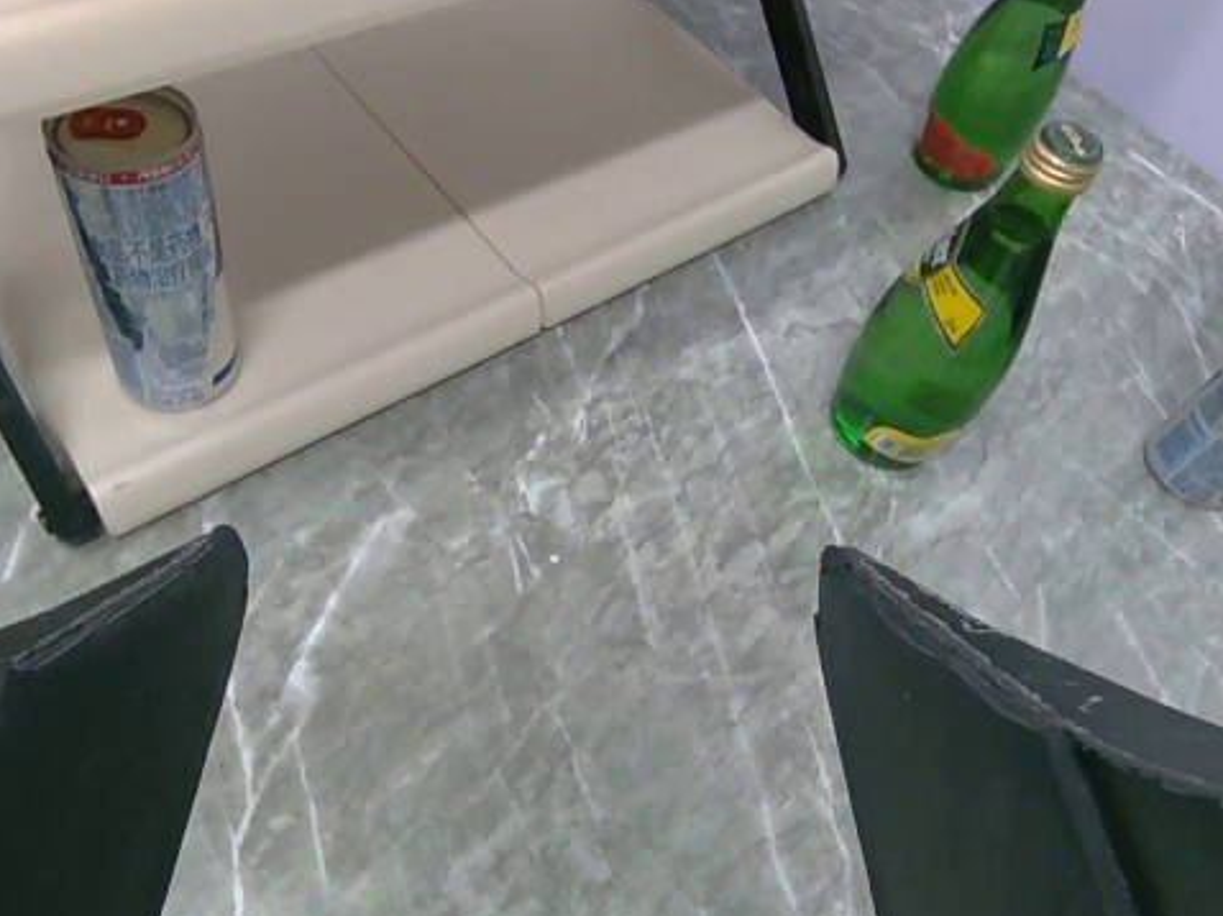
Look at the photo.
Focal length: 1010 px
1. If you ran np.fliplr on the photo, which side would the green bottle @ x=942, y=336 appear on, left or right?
left
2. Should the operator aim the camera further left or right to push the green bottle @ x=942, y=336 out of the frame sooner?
left
